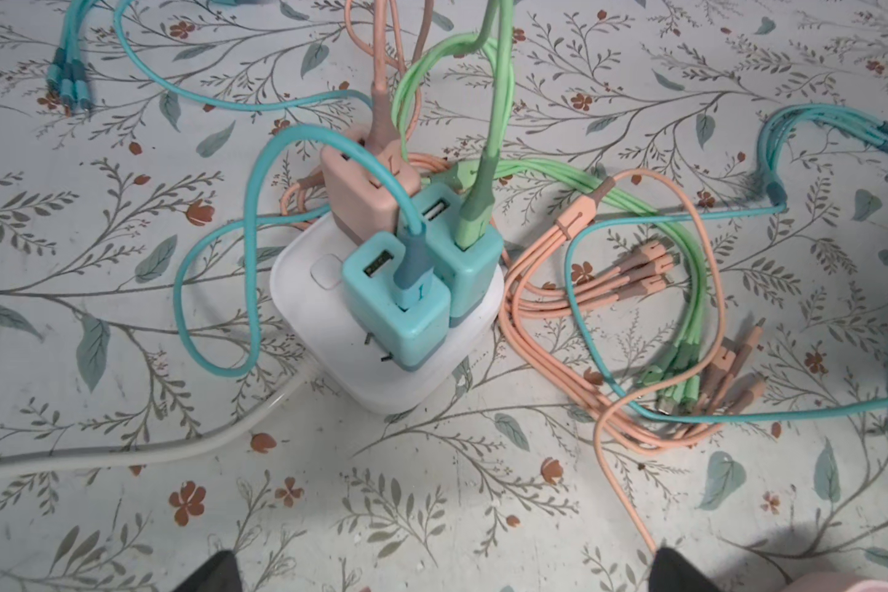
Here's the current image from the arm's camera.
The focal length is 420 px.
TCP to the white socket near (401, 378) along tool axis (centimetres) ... 10.0
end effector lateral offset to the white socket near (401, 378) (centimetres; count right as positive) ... -1.7
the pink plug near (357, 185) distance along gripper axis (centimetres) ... 11.4
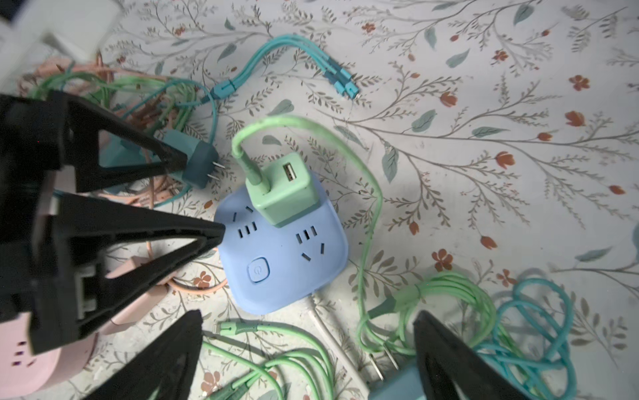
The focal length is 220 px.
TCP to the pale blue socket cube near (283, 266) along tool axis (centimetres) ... 6.7
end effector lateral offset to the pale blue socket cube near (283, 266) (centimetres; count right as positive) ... -1.7
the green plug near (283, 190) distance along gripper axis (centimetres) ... 6.2
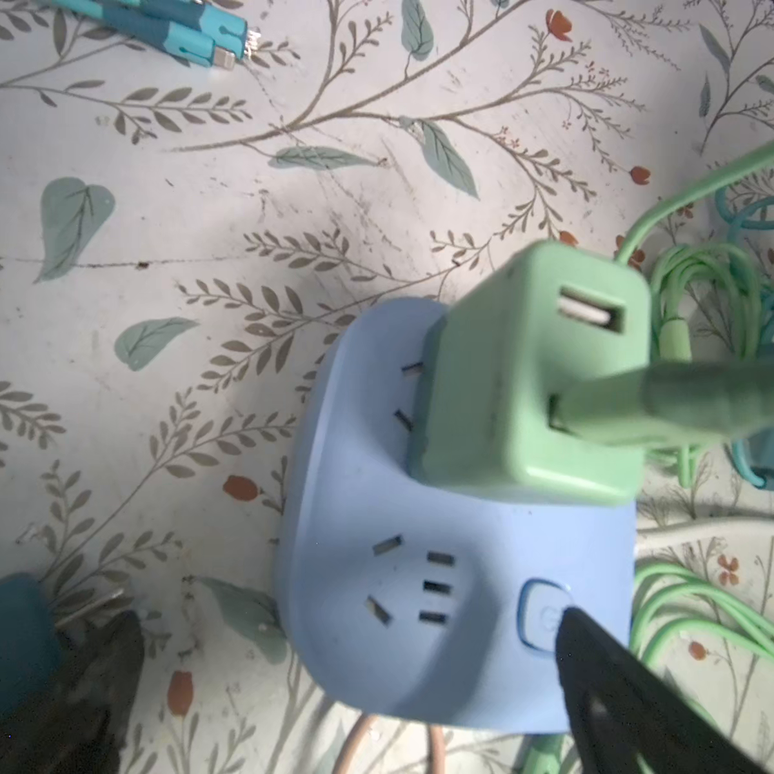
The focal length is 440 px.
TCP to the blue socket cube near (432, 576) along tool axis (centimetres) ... 1.4
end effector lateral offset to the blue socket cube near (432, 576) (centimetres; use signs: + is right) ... 2.1
